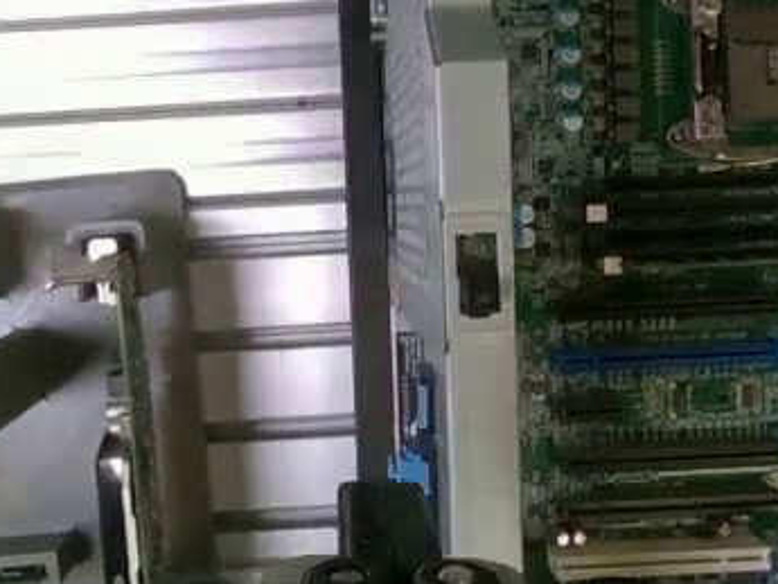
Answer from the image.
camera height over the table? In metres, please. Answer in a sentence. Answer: The camera is at 0.377 meters.
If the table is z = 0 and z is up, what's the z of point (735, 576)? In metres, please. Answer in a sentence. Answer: It's 0.025 meters up.
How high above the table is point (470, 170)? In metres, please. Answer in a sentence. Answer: Its height is 0.171 meters.
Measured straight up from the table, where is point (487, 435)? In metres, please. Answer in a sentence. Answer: Its height is 0.172 meters.
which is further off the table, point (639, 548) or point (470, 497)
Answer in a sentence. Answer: It's point (470, 497).
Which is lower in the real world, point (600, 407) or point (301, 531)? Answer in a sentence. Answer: Point (301, 531) is lower.
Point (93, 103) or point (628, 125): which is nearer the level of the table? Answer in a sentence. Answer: Point (93, 103) is lower.
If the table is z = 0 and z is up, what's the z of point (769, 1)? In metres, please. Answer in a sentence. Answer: It's 0.022 meters up.
